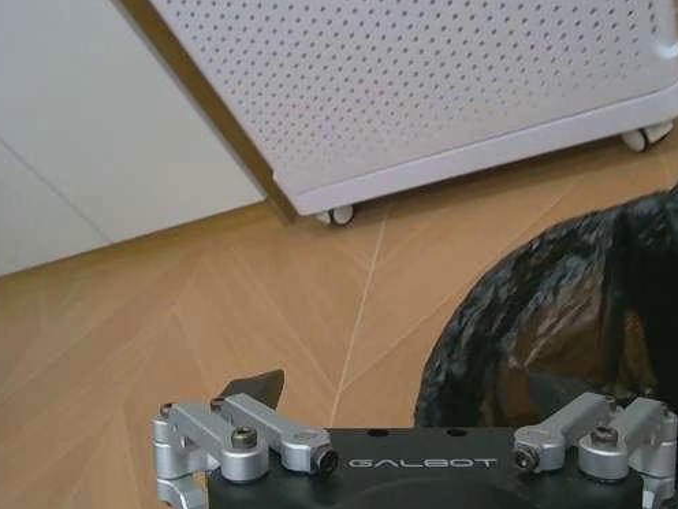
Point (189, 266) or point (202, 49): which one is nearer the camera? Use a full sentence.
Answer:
Checking point (189, 266) against point (202, 49), the one with less depth is point (202, 49).
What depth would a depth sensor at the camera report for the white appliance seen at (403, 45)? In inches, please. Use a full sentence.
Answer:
The depth at the white appliance seen at (403, 45) is 25.7 in.
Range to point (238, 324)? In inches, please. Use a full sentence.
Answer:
In this image, the depth of point (238, 324) is roughly 33.7 in.
